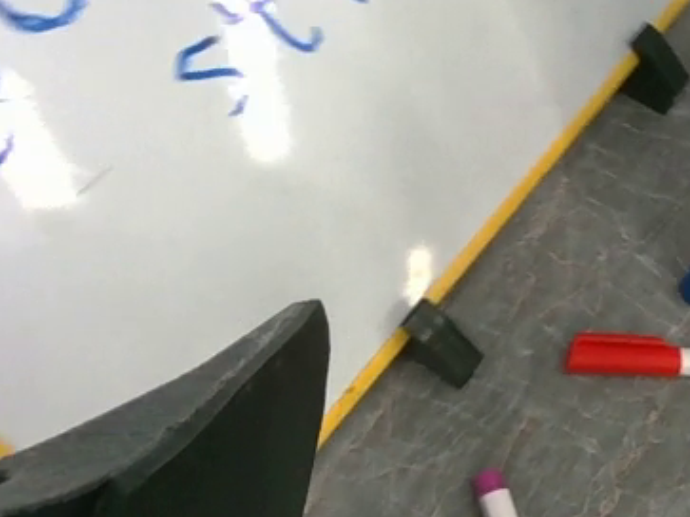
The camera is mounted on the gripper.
dist the surface at (555,263) to the surface at (479,352) (centimetres): 5.6
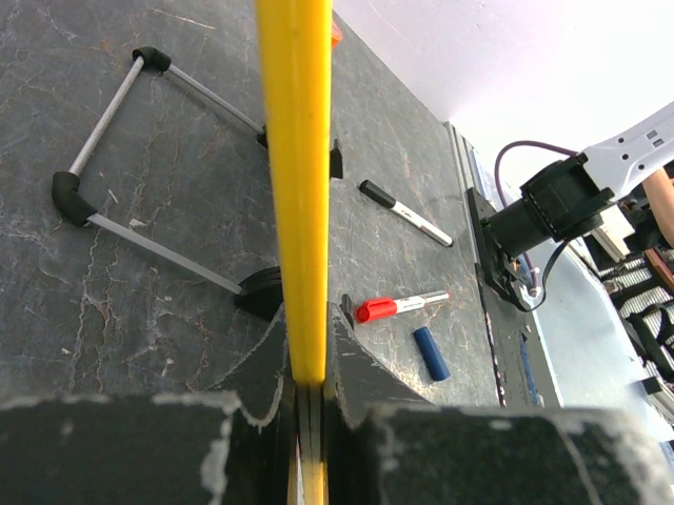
dist the surface at (41,216) to the surface at (434,228) (centimetres): 36.9
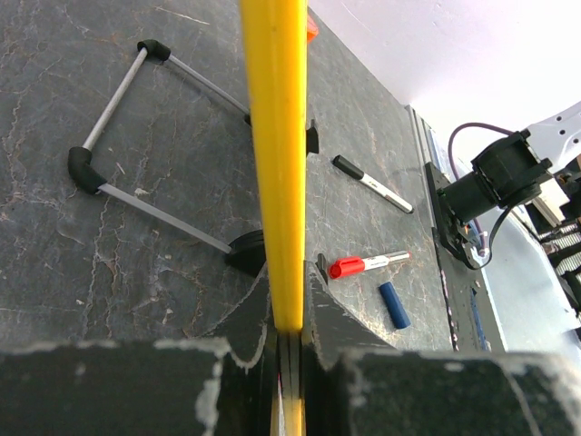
dist the surface at (281,222) to the surface at (34,49) (centimetres): 23.4
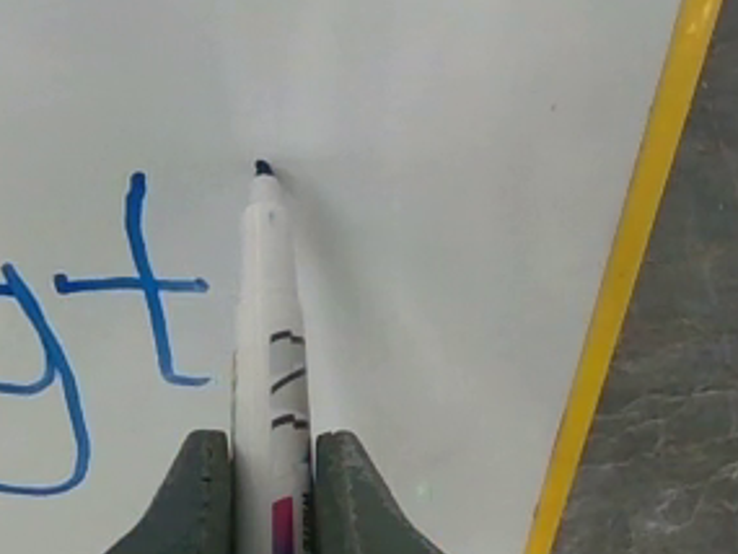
dist the surface at (9,122) to the surface at (726,544) (centimetres): 23.9
